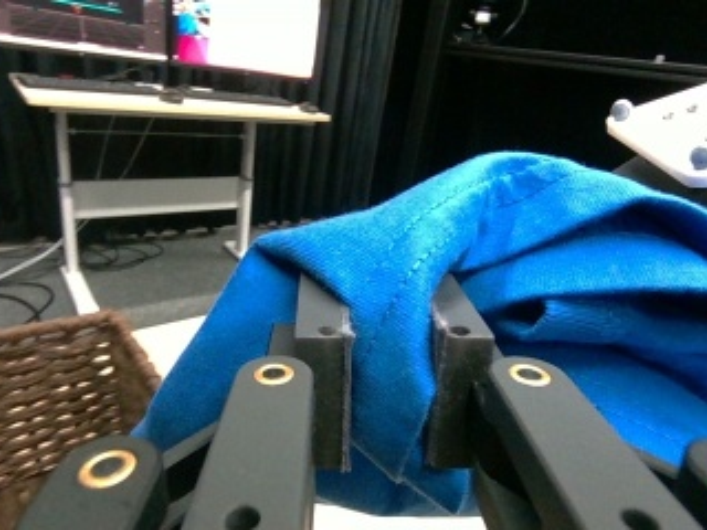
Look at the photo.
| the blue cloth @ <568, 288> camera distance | 0.1 m |
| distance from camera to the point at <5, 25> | 1.5 m |
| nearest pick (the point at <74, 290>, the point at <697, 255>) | the point at <697, 255> |
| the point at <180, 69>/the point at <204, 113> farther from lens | the point at <180, 69> |
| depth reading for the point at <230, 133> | 2.3 m |
